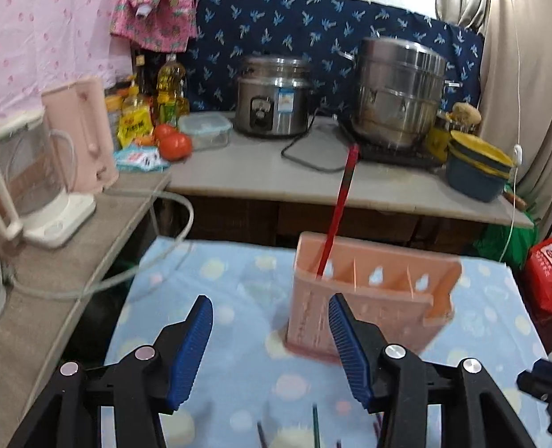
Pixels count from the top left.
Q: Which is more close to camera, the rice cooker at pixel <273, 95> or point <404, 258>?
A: point <404, 258>
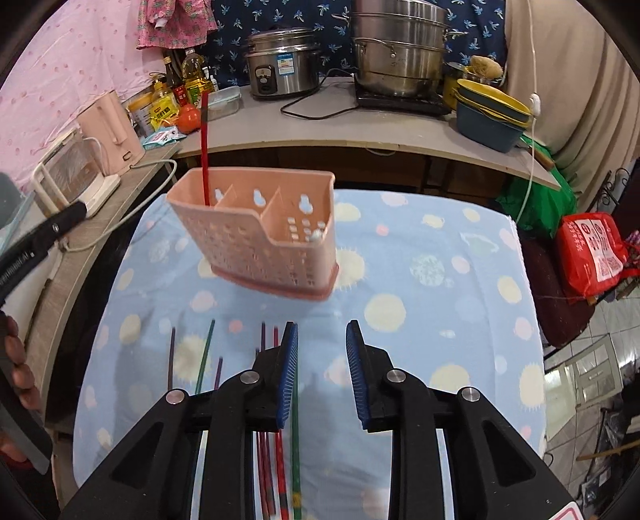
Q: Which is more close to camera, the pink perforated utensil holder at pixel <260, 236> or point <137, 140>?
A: pink perforated utensil holder at pixel <260, 236>
